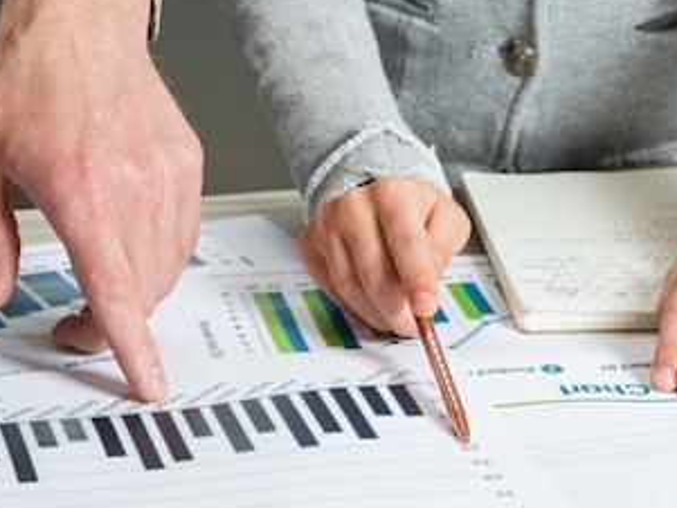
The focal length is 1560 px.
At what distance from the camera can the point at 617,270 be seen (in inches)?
40.7

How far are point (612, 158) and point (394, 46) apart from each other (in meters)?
0.21

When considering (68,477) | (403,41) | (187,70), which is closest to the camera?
(68,477)

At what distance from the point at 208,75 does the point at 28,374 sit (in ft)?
5.80

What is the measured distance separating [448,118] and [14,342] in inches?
20.9

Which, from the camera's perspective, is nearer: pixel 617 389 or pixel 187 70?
pixel 617 389

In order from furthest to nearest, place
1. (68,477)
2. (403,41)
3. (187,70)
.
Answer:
(187,70)
(403,41)
(68,477)

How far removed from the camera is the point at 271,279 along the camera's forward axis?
1049mm

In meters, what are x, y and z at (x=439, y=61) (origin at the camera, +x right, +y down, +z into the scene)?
(0.08, -0.16, 1.32)

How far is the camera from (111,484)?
0.75 m

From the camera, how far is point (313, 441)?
0.80 meters

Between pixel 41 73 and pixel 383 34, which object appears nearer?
pixel 41 73

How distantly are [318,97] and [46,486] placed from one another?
0.43m

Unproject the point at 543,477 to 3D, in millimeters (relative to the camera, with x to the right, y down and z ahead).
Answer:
(101, 111, 780)

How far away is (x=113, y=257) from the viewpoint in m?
0.86

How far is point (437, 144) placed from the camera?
1363 mm

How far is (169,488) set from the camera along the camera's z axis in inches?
29.6

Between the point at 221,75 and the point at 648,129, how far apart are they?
1.38 metres

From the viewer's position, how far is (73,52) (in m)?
0.90

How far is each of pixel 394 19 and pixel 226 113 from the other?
1.33 meters

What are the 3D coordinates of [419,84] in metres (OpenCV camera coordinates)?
(0.07, -0.14, 1.35)

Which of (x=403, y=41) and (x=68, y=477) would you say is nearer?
(x=68, y=477)

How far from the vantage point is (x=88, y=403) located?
844 mm
